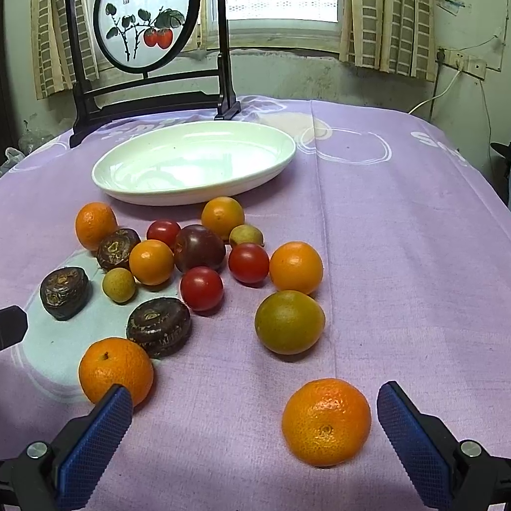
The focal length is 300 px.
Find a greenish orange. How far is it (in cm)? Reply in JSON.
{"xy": [289, 322], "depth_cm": 16.6}
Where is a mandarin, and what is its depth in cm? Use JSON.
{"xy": [326, 421], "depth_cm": 12.6}
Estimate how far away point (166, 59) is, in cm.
41.6
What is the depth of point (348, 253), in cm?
24.5
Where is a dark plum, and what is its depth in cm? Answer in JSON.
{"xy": [198, 249], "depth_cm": 20.9}
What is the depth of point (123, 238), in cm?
23.5
